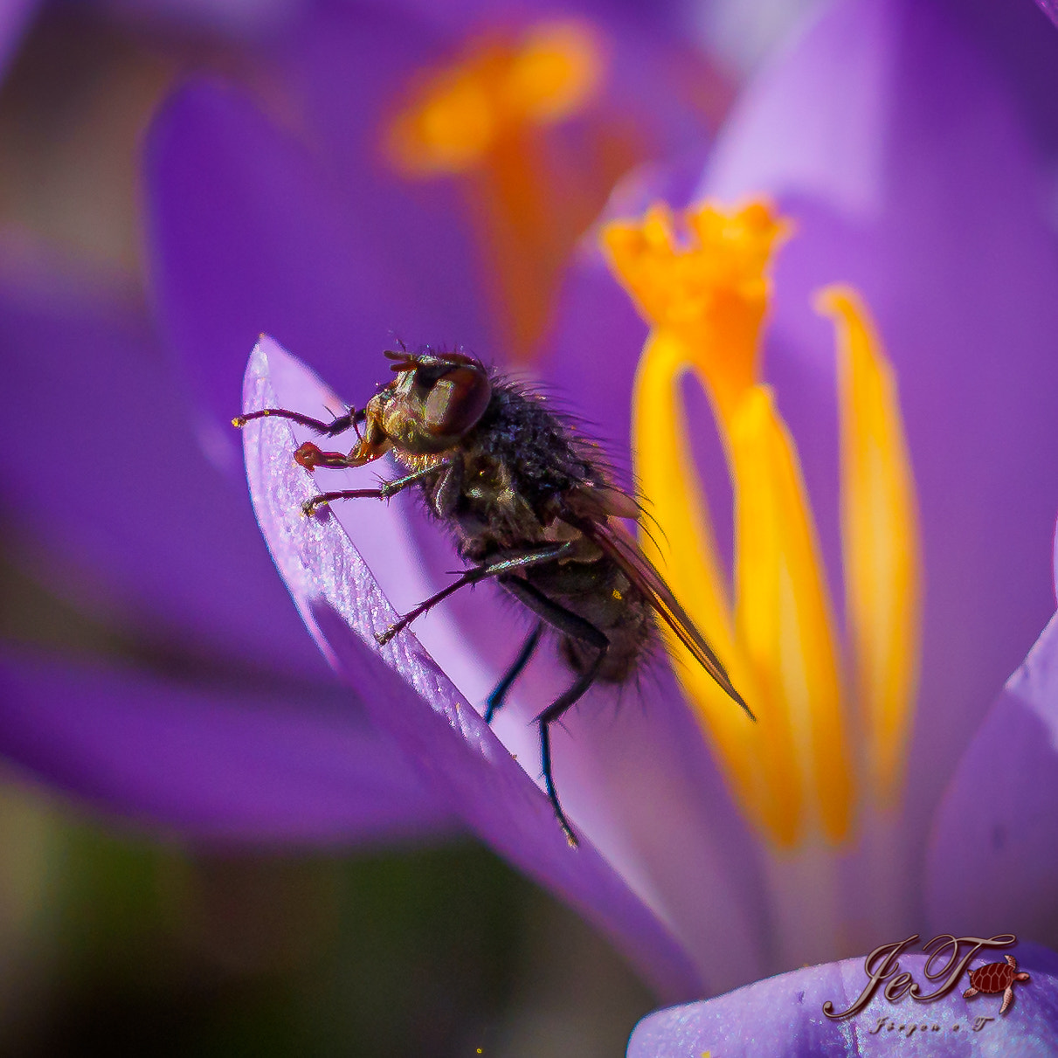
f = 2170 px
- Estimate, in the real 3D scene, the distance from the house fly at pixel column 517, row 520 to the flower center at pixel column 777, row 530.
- About 0.6 cm.
